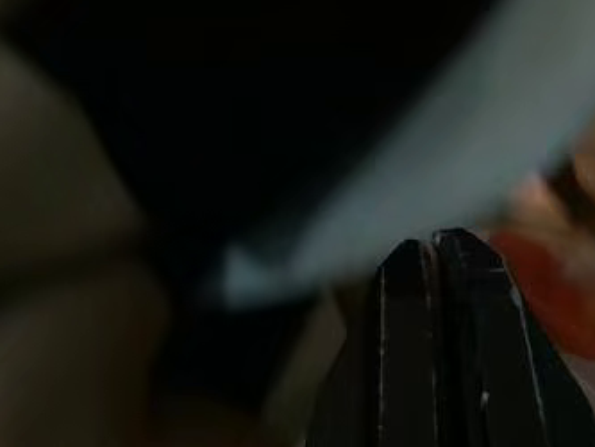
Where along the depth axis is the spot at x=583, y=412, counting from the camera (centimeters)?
About 7.6 centimeters from the camera.

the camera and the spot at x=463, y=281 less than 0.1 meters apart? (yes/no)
yes

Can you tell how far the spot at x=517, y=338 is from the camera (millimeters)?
Around 80 millimeters.

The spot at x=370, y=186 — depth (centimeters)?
It's about 40.3 centimeters away.

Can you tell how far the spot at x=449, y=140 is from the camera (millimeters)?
Looks like 379 millimeters.

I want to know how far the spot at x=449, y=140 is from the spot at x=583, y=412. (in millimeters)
I get 314 millimeters.

